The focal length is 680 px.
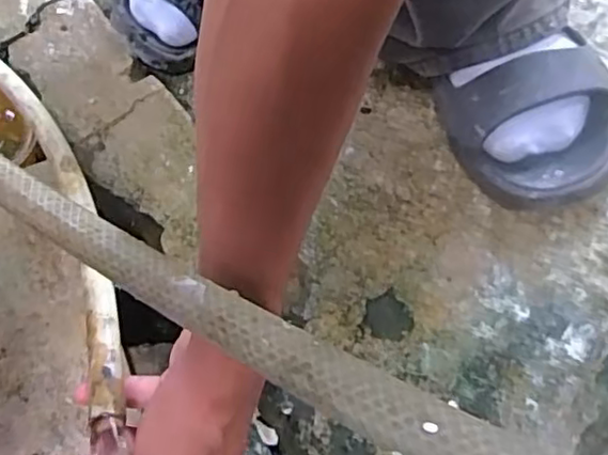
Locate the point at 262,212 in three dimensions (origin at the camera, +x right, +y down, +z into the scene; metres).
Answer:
(-0.017, -0.007, 0.265)

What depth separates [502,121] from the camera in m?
0.484

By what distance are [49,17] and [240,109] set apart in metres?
0.438

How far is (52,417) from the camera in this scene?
19.38 inches

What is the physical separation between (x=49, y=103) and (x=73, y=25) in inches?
3.72

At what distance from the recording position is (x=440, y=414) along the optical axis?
0.191m

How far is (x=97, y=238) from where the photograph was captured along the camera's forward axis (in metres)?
0.264

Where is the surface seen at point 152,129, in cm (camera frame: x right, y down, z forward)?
(-12.2, -7.8, 52.8)

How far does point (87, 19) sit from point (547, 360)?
45.9 cm

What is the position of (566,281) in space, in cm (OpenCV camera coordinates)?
(16.1, 3.1, 46.8)

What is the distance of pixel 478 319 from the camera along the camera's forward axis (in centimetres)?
45.7

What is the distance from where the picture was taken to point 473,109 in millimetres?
492

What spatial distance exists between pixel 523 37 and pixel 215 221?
324 millimetres

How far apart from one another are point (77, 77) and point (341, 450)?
14.36 inches

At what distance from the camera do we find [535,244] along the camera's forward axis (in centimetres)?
48.5

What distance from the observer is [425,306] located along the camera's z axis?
0.464m

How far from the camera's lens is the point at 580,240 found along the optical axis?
0.483 m
